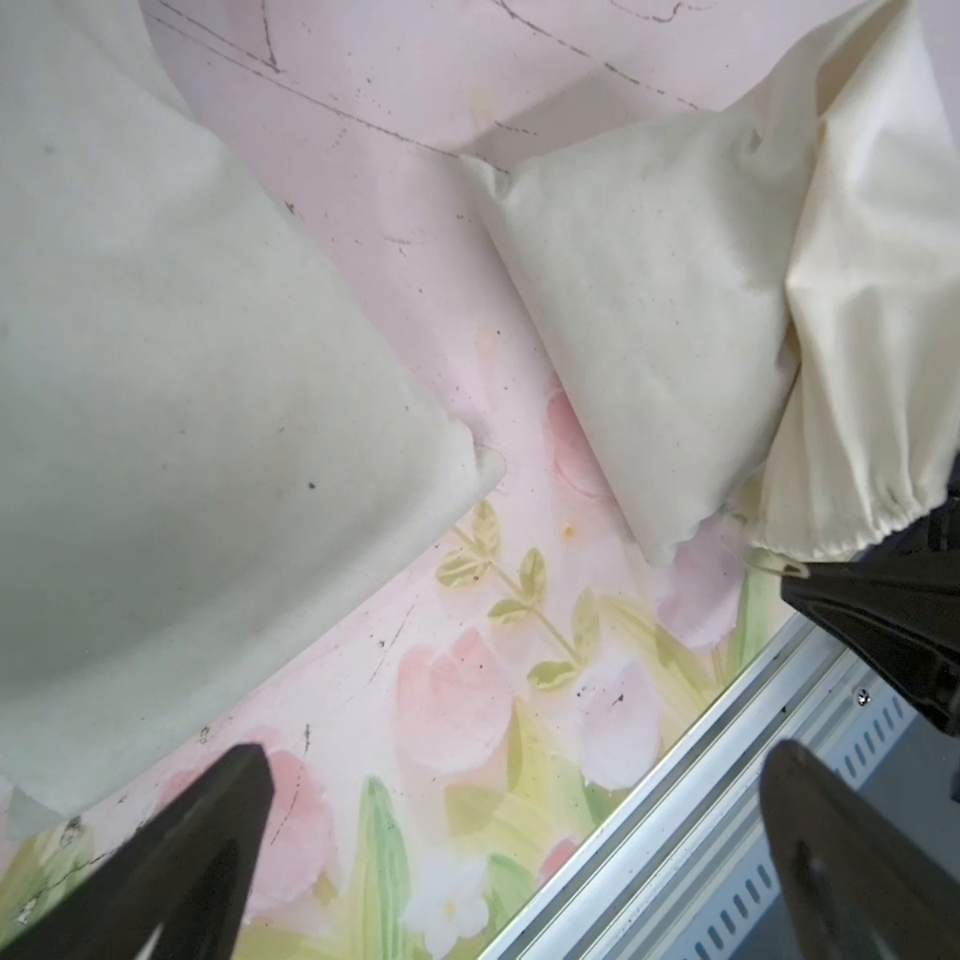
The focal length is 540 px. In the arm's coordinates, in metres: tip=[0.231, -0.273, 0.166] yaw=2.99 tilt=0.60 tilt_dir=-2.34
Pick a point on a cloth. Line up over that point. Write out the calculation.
Cloth: at (757, 265)
Where the gripper would land: (387, 592)
Gap right in the picture: about 0.113 m
Gap up in the picture: about 0.116 m
Picture right, in the arm's axes = (cos(yaw), sin(yaw)) = (cos(2.99), sin(2.99)) = (-0.989, 0.151)
Picture up, in the arm's axes = (-sin(yaw), cos(yaw)) = (-0.151, -0.989)
Move = gap right * picture right + gap up * picture up = 0.113 * (-0.989, 0.151) + 0.116 * (-0.151, -0.989) = (-0.129, -0.098) m
Target = tip + move = (0.231, -0.273) + (-0.129, -0.098) = (0.102, -0.371) m
Length of the move = sqrt((-0.129)^2 + (-0.098)^2) = 0.162 m
Lined up before moving (within 0.02 m)? 0.162 >= 0.02, so no
